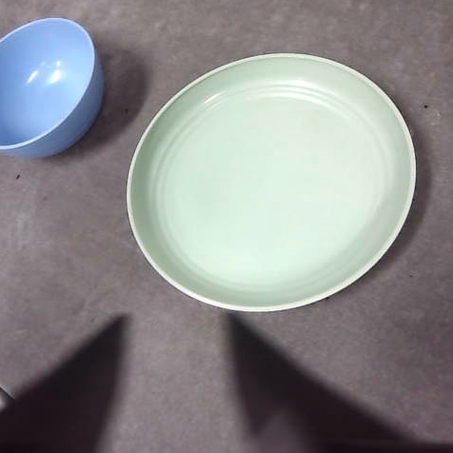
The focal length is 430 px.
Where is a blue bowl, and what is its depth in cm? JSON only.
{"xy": [31, 98], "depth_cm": 42.5}
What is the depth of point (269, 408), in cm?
8.0
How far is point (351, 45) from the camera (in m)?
0.35
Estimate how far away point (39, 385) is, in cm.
8.4
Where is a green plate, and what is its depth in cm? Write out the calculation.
Position in the image: (273, 172)
Opposite edges: (128, 182), (414, 182)
Size in the image = 414 - 128 = 286 px
Real size ≈ 19.8 cm
Depth = focal length · real size / size in the image = 430 · 19.8 / 286 = 29.8 cm
